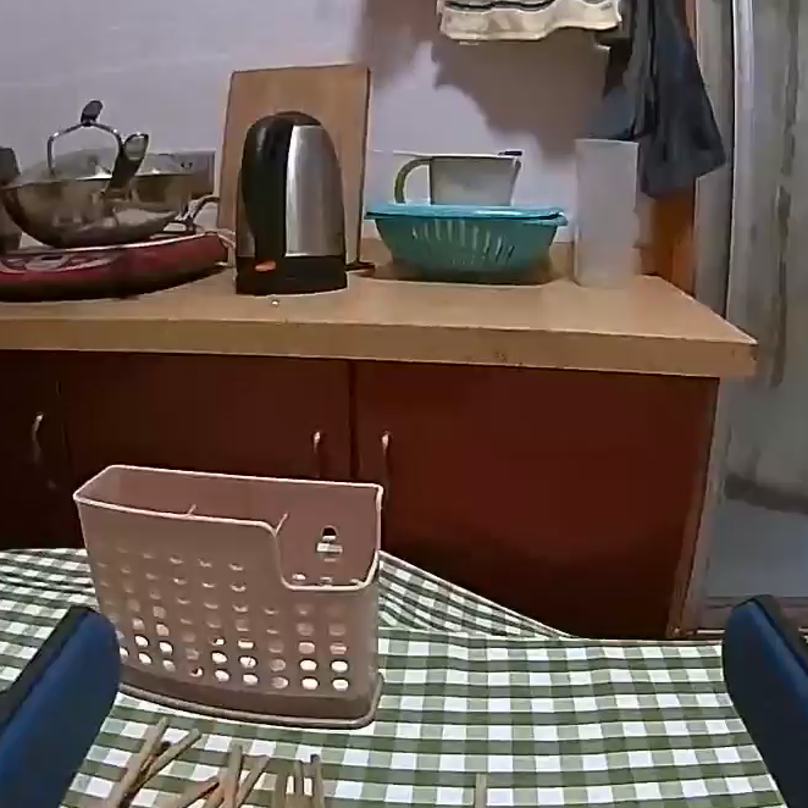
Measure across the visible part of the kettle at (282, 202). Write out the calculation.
True size ≈ 13.3 cm
Edge pixels: (238, 202), (342, 202)
Size in pixels = 342 - 238 = 104 px
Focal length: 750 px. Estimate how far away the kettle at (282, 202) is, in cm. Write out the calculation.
Distance from the camera = focal length · true size / size in pixels = 750 · 13.3 / 104 = 95.9 cm
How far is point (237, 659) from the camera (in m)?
0.433
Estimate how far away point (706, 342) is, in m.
0.697
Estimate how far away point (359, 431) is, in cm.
79.2
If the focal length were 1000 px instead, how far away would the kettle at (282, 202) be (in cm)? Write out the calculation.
Distance from the camera = focal length · true size / size in pixels = 1000 · 13.3 / 104 = 127.9 cm
